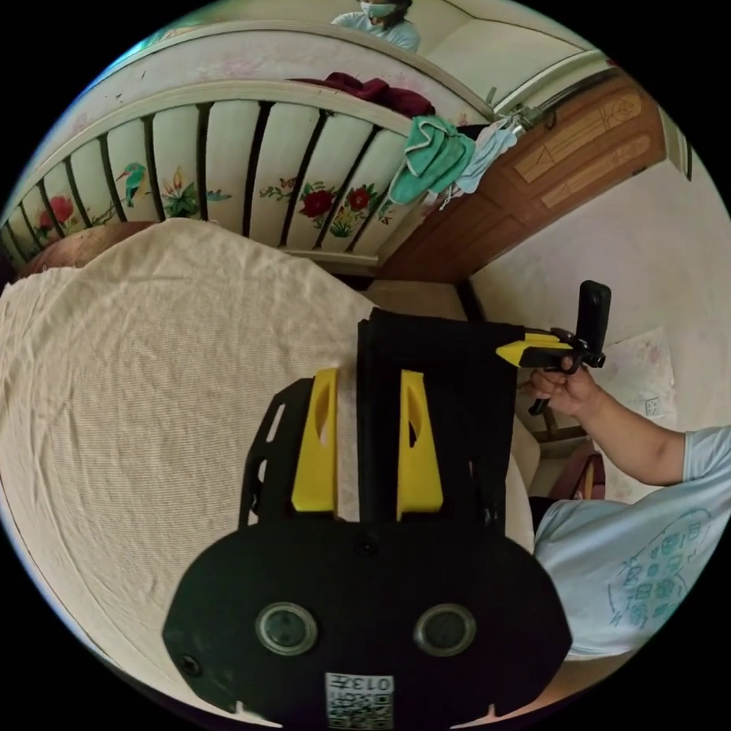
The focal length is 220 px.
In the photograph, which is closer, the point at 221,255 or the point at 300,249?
the point at 221,255

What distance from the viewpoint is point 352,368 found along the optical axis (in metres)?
0.158

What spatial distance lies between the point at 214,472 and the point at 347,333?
129 mm

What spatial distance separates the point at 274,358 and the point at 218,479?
8.2cm

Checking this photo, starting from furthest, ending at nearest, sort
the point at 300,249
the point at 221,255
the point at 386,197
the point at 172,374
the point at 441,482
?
the point at 300,249 → the point at 386,197 → the point at 221,255 → the point at 172,374 → the point at 441,482

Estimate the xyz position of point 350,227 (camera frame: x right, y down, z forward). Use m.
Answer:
(-0.052, -0.487, 0.695)

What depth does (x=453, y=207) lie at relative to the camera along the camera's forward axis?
2.988ft

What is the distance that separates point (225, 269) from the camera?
0.134 meters

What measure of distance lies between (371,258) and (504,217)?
3.016 ft

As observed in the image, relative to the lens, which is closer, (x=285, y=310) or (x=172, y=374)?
(x=172, y=374)

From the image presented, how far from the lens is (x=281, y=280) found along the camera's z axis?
15.1 centimetres

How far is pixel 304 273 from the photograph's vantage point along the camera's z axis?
16.2 cm

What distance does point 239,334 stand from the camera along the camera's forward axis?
0.128m

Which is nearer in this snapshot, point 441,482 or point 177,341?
point 441,482

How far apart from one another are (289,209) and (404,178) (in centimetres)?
33.6

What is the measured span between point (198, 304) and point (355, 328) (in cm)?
11.5

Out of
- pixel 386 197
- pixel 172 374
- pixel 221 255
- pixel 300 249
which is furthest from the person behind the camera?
pixel 300 249

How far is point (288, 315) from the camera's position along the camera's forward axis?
146 mm

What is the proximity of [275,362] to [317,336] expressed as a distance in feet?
0.114

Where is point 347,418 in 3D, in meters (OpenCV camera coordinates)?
(-0.012, 0.036, 0.147)

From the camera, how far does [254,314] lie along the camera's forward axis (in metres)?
0.136

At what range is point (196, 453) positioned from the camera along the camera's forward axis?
98 millimetres

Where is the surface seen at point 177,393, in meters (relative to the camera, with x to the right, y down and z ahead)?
(-0.111, 0.015, 0.101)
